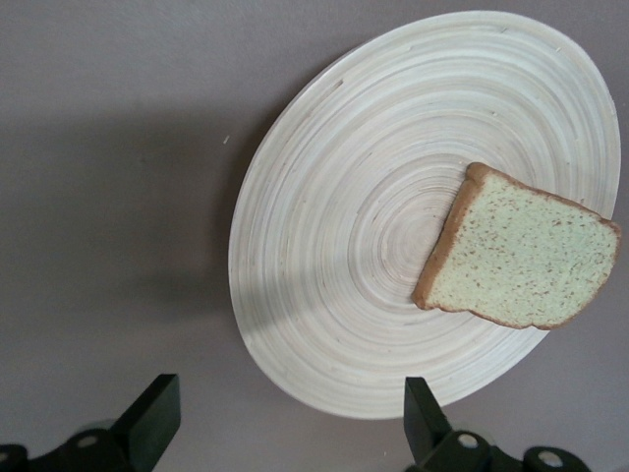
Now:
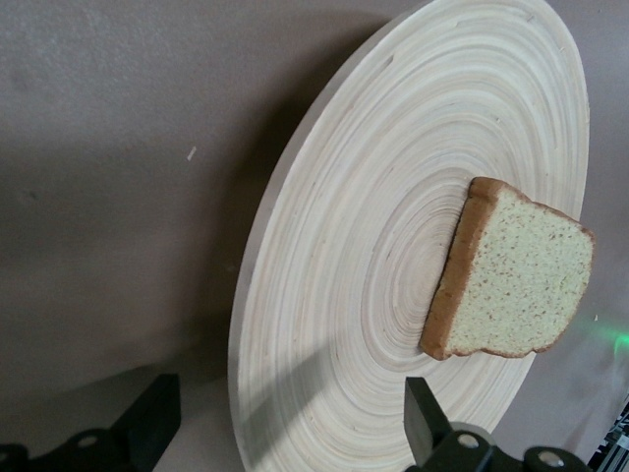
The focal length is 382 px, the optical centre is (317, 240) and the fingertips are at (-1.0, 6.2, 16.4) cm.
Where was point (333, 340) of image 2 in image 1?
[319, 272]
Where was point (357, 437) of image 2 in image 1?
[340, 347]
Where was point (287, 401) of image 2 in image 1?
[274, 302]
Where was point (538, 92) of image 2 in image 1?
[540, 88]
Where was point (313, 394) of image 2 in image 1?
[299, 305]
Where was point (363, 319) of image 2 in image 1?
[350, 263]
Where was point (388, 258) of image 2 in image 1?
[374, 220]
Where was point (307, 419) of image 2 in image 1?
[293, 319]
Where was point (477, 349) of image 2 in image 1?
[463, 309]
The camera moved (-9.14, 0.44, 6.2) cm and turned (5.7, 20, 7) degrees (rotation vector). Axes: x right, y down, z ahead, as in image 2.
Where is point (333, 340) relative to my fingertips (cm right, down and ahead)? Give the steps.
Match in image 1: (319, 272)
Lens distortion: small
Without the rotation = (319, 272) rotated by (-5.7, -20, -7) degrees = (186, 322)
Shift in x = 186 − 333 = -147 px
Pixels from centre = 186 − 317 = -131 px
Depth = (focal length × move right − pixels from centre × move ahead) ÷ shift = (382 × (-9.14) − (-131) × 6.2) ÷ (-147) = (-3491.48 − (-812.2)) ÷ (-147) = -2679.28 ÷ (-147) = 18.2 cm
Right of the camera = (x − centre x) × depth ÷ focal length = (333 − 317) × 18.2 ÷ 382 = 0.8 cm
Down from the camera = (y − centre y) × depth ÷ focal length = (340 − 240) × 18.2 ÷ 382 = 4.8 cm
Offset = (right, down, depth) − fingertips = (0.8, 4.8, 18.2) − (-1.0, 6.2, 16.4) = (1.8, -1.4, 1.8) cm
Would closing now pinch that exact spot? no
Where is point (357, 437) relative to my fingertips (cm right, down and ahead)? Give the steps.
Match in image 1: (340, 347)
Lens distortion: small
Without the rotation = (340, 347) rotated by (-5.7, -20, -7) degrees = (219, 399)
Shift in x = 219 − 357 = -138 px
Pixels from centre = 219 − 317 = -98 px
Depth = (focal length × move right − pixels from centre × move ahead) ÷ shift = (382 × (-9.14) − (-98) × 6.2) ÷ (-138) = (-3491.48 − (-607.6)) ÷ (-138) = -2883.88 ÷ (-138) = 20.9 cm
Right of the camera = (x − centre x) × depth ÷ focal length = (357 − 317) × 20.9 ÷ 382 = 2.2 cm
Down from the camera = (y − centre y) × depth ÷ focal length = (437 − 240) × 20.9 ÷ 382 = 10.8 cm
Offset = (right, down, depth) − fingertips = (2.2, 10.8, 20.9) − (-1.0, 6.2, 16.4) = (3.2, 4.6, 4.5) cm
Would closing now pinch that exact spot? no
